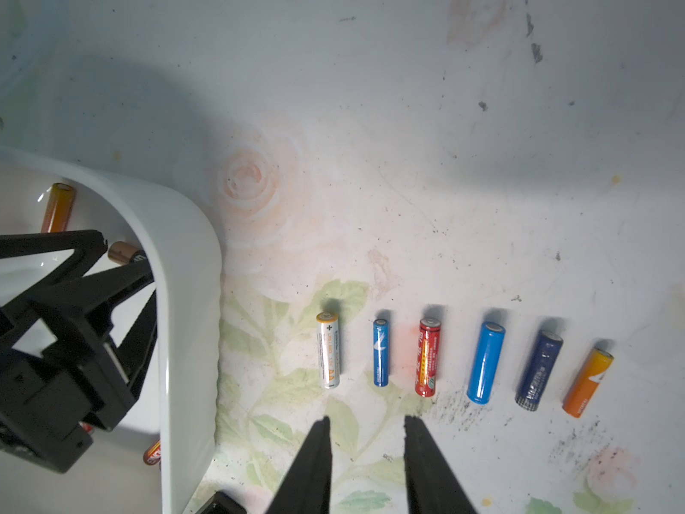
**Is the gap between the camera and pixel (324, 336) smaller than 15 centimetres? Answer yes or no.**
no

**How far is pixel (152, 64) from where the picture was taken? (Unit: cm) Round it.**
approximately 18 centimetres

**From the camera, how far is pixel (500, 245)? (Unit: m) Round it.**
approximately 0.17 metres

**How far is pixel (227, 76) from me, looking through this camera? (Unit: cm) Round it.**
approximately 18 centimetres

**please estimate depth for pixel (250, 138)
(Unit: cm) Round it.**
approximately 18 centimetres

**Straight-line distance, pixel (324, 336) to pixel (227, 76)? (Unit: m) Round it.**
approximately 0.16 metres

